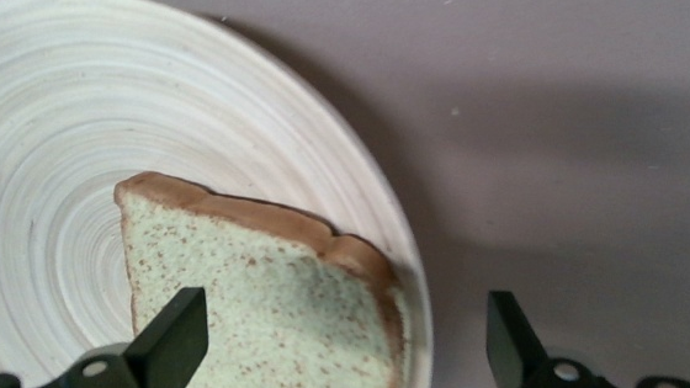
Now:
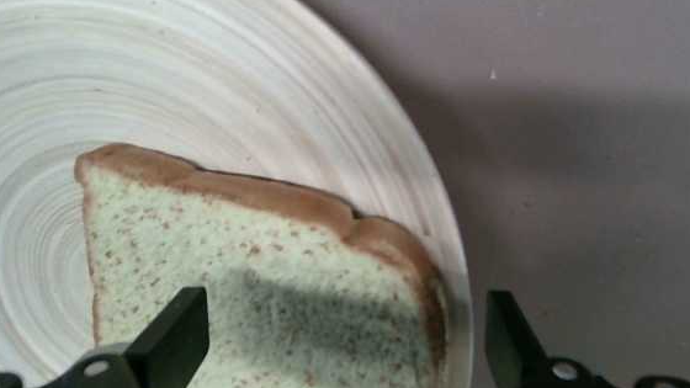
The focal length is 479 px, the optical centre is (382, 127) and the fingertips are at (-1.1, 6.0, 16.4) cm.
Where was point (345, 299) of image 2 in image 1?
[322, 303]
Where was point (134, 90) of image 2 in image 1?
[159, 130]
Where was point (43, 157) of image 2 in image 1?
[92, 182]
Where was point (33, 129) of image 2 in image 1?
[83, 160]
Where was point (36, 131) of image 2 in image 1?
[85, 161]
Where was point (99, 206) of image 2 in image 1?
[133, 224]
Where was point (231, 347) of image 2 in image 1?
[237, 340]
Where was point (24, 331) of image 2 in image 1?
[80, 323]
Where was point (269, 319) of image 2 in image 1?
[265, 318]
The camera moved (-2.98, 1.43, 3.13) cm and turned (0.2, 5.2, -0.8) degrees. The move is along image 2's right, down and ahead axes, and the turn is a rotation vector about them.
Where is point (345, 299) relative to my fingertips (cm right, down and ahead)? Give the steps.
Match in image 1: (322, 303)
Lens distortion: small
Without the rotation = (322, 303) rotated by (-0.2, -5.2, 0.8) degrees = (275, 307)
Shift in x = 275 - 345 = -70 px
Pixels from centre = 275 - 382 = -107 px
Depth = (focal length * move right - pixels from centre * move ahead) / shift = (479 * (-2.98) - (-107) * 3.13) / (-70) = (-1427.42 - (-334.91)) / (-70) = -1092.51 / (-70) = 15.6 cm
Right of the camera = (x - centre x) * depth / focal length = (345 - 382) * 15.6 / 479 = -1.2 cm
Down from the camera = (y - centre y) * depth / focal length = (299 - 127) * 15.6 / 479 = 5.6 cm
Offset = (right, down, depth) - fingertips = (-1.2, 5.6, 15.6) - (-1.1, 6.0, 16.4) = (-0.1, -0.4, -0.8) cm
Between the fingers? yes
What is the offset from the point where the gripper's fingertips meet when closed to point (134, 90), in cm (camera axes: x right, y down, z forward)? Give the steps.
Match in image 1: (159, 130)
Lens distortion: small
Without the rotation = (159, 130) rotated by (-0.2, -5.2, 0.8) degrees = (104, 128)
Shift in y = 128 - 90 = 38 px
Pixels from centre = 128 - 127 = 1 px
Depth = (focal length * move down - pixels from centre * move ahead) / shift = (479 * 1.43 - 1 * 3.13) / 38 = (684.97 - 3.13) / 38 = 681.84 / 38 = 17.9 cm
Right of the camera = (x - centre x) * depth / focal length = (134 - 382) * 17.9 / 479 = -9.3 cm
Down from the camera = (y - centre y) * depth / focal length = (90 - 127) * 17.9 / 479 = -1.4 cm
Offset = (right, down, depth) - fingertips = (-9.3, -1.4, 17.9) - (-1.1, 6.0, 16.4) = (-8.2, -7.4, 1.5) cm
Between the fingers? no
